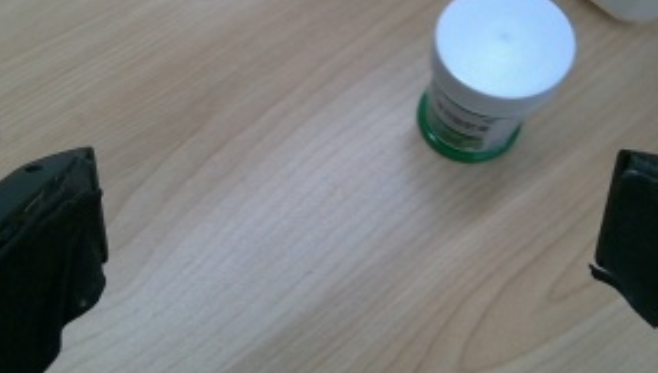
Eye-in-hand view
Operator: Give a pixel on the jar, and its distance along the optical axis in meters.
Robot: (502, 72), 0.14 m
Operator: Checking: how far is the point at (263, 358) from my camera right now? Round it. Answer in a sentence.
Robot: The depth is 0.17 m.
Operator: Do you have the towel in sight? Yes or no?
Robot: no
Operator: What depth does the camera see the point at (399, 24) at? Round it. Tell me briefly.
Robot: About 0.21 m from the camera.
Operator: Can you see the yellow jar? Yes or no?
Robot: no
